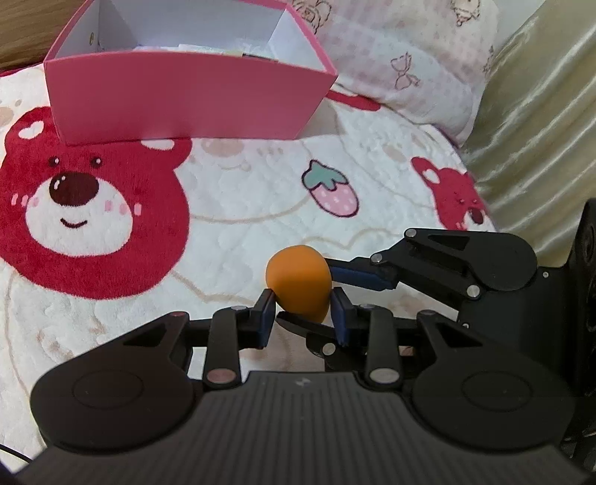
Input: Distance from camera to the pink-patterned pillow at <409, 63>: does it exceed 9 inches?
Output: Yep
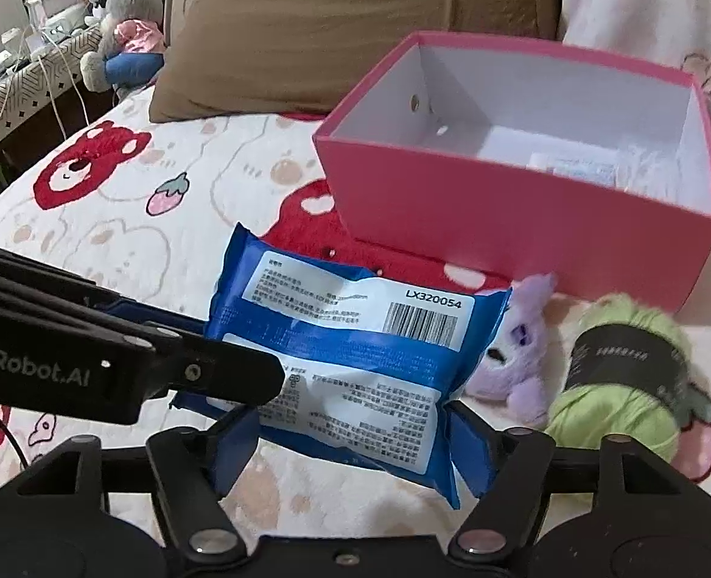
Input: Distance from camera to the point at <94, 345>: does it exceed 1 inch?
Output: Yep
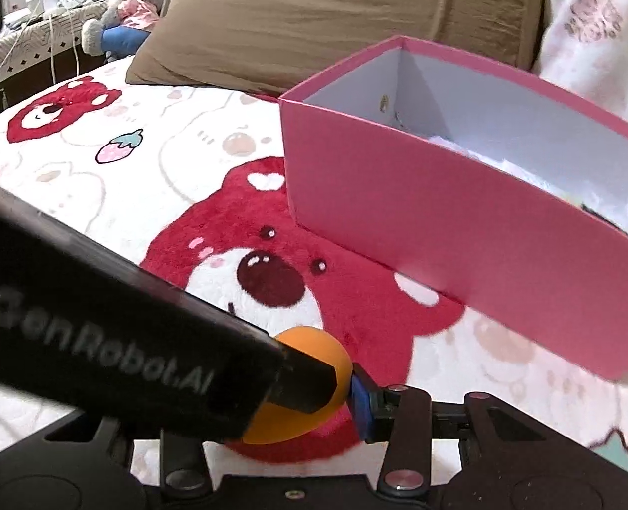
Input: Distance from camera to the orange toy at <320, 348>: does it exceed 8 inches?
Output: Nope
